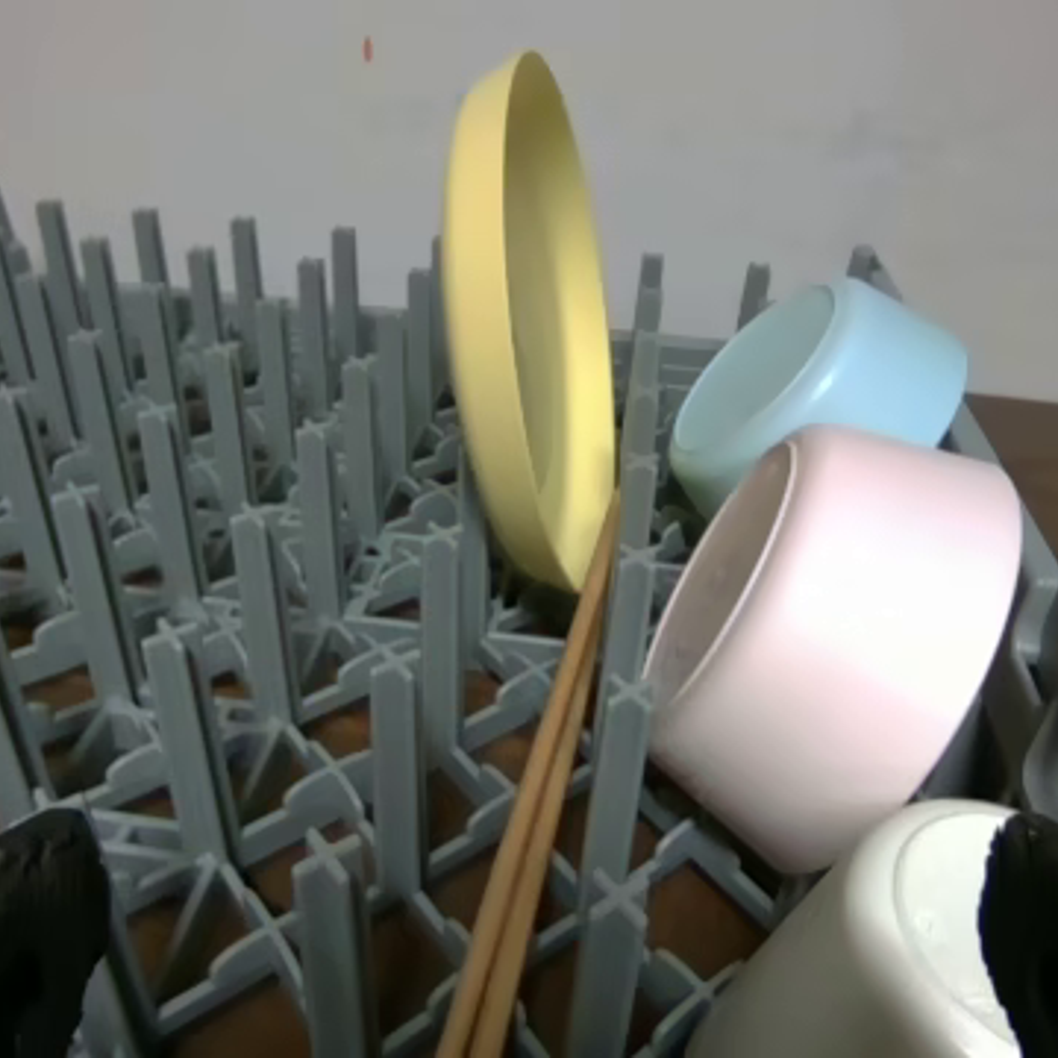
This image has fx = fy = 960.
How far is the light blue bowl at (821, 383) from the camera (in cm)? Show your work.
Physical span ≈ 10.6 cm
Edges: (673, 428), (956, 340)
Apparent span = sqrt((956 - 673)^2 + (428 - 340)^2) = 296 px
Depth = focal length * physical span / apparent span = 960 * 10.6 / 296 = 34.4 cm
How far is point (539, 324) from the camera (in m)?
0.389
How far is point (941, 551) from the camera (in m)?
0.205
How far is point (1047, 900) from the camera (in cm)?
8.3
